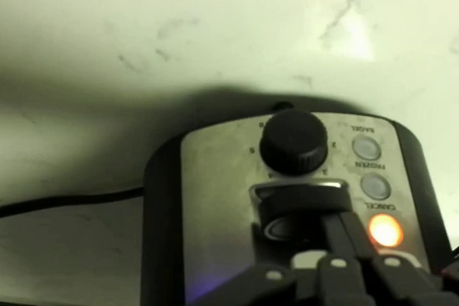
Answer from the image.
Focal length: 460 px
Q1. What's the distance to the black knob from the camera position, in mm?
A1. about 194 millimetres

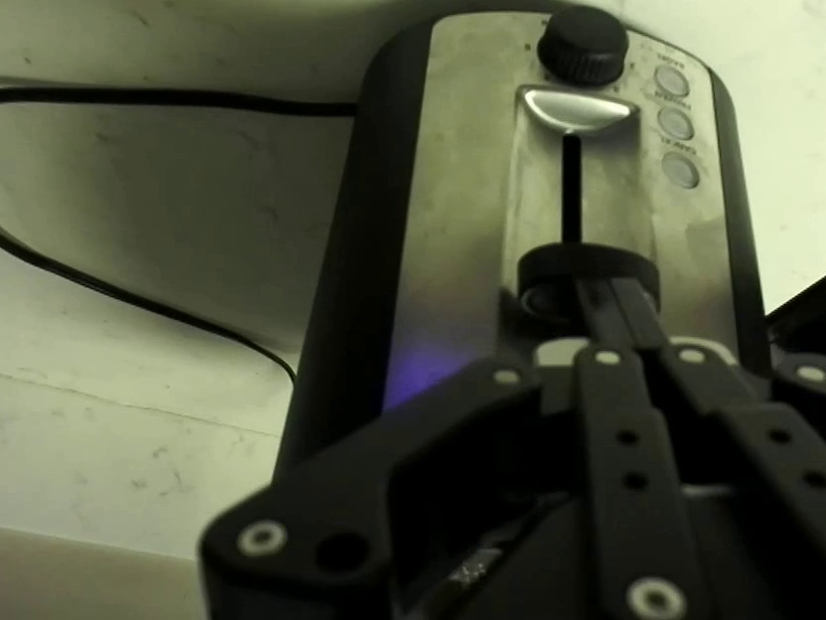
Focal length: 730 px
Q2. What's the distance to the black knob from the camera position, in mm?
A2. about 235 millimetres

